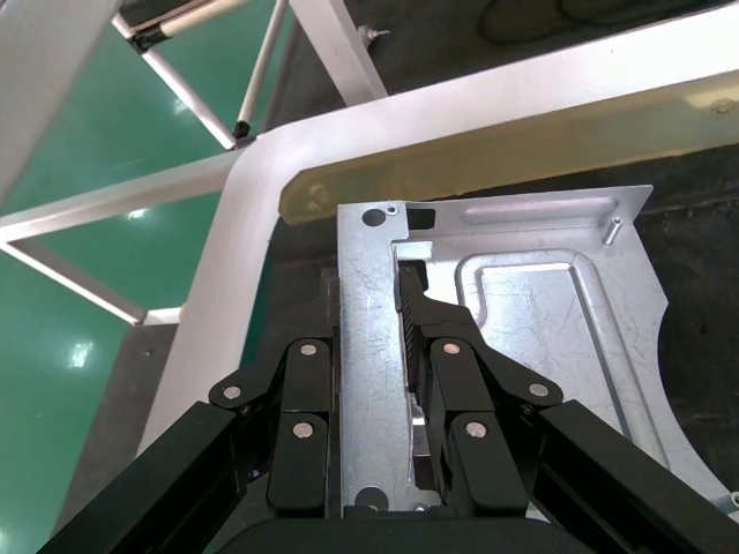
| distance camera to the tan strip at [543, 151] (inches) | 10.0 |
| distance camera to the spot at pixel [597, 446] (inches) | 3.7 |
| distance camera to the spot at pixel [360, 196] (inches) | 11.4 |
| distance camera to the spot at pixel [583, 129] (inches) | 9.9 |
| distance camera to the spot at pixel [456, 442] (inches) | 3.6 |
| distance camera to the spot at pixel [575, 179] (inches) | 9.4 |
